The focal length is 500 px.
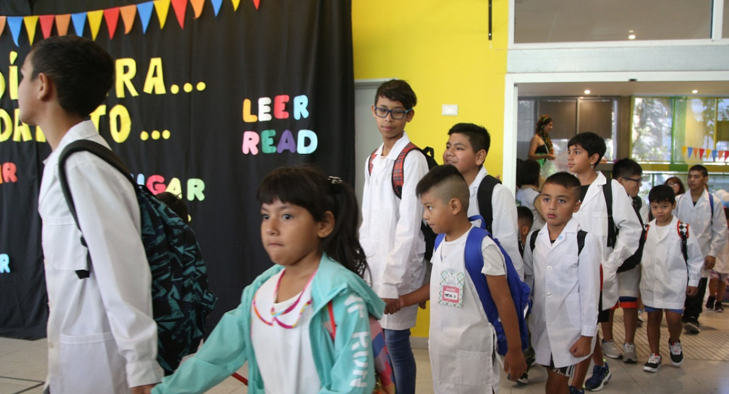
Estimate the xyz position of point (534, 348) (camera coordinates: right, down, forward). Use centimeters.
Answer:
(78, 70, 233)

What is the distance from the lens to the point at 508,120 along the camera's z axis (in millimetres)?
3668

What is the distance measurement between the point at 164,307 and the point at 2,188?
4285mm

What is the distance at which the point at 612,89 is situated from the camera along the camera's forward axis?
15.4ft

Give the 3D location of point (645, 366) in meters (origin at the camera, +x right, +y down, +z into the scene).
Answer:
(1.87, 1.13, 3.37)

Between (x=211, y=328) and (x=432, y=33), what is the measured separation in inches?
113

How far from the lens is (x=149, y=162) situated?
13.8 ft

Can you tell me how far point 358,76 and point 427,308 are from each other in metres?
1.84

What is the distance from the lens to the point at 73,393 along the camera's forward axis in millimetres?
1228

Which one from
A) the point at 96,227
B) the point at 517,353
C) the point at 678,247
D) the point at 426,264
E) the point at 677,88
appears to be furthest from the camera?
the point at 677,88

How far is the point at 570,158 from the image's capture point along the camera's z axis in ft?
9.82

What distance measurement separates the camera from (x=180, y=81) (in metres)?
4.09

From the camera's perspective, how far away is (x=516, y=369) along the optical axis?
6.04 feet

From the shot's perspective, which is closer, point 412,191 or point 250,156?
point 412,191

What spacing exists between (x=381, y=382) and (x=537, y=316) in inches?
50.6

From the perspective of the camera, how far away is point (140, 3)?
4.14 metres

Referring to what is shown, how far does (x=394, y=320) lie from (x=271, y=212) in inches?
44.3

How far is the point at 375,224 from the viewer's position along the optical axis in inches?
89.0

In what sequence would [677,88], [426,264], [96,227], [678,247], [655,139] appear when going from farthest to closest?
[655,139]
[677,88]
[678,247]
[426,264]
[96,227]

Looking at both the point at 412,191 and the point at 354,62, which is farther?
the point at 354,62

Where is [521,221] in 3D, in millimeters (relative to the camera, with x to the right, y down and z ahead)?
(1047, 164, 3365)

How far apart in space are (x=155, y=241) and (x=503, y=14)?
3.15 meters
